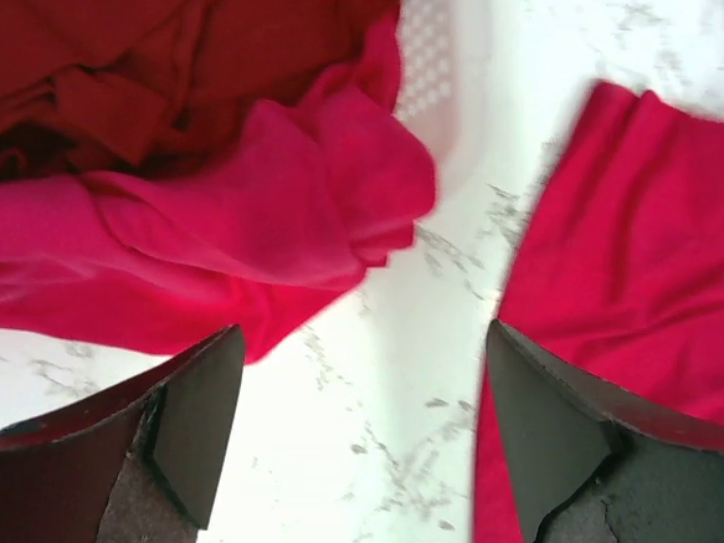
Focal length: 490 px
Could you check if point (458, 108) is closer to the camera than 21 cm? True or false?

false

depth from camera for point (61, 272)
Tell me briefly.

Roughly 22.9 cm from the viewpoint.

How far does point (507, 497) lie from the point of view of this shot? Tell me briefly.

Roughly 34.0 cm.

